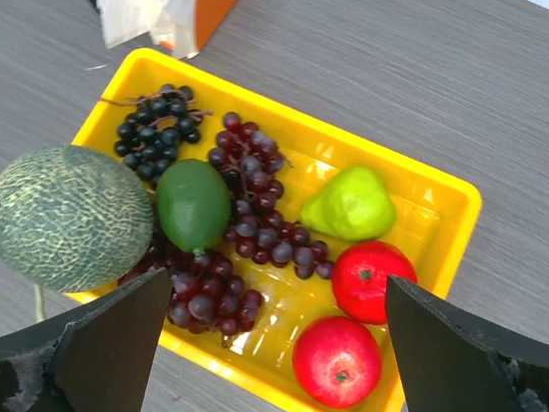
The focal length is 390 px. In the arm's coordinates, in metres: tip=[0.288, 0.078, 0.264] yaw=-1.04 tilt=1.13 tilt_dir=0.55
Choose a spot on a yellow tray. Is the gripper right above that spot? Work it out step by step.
Yellow tray: pixel (436, 204)
Spot straight below the gripper: (285, 317)
Error right in the picture: about 0.150 m
Error up in the picture: about 0.109 m
Picture right, in the arm's axes = (cos(yaw), sin(yaw)) = (cos(-1.04), sin(-1.04)) = (0.506, -0.862)
Picture up, in the arm's axes = (-sin(yaw), cos(yaw)) = (0.862, 0.506)
Move = error right * picture right + error up * picture up = 0.150 * (0.506, -0.862) + 0.109 * (0.862, 0.506) = (0.170, -0.074) m
New position = tip + move = (0.288, 0.078) + (0.170, -0.074) = (0.458, 0.004) m
Distance to move = sqrt(0.170^2 + (-0.074)^2) = 0.185 m
Lined up (within 0.02 m)? 0.185 >= 0.02, so no
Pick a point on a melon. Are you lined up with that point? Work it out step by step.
Melon: pixel (71, 215)
Spot straight below the gripper: (285, 317)
Error right in the picture: about -0.147 m
Error up in the picture: about 0.061 m
Picture right, in the arm's axes = (cos(yaw), sin(yaw)) = (cos(-1.04), sin(-1.04)) = (0.506, -0.862)
Picture up, in the arm's axes = (-sin(yaw), cos(yaw)) = (0.862, 0.506)
Move = error right * picture right + error up * picture up = -0.147 * (0.506, -0.862) + 0.061 * (0.862, 0.506) = (-0.022, 0.158) m
New position = tip + move = (0.288, 0.078) + (-0.022, 0.158) = (0.266, 0.236) m
Distance to move = sqrt((-0.022)^2 + 0.158^2) = 0.160 m
Lined up (within 0.02 m)? 0.160 >= 0.02, so no
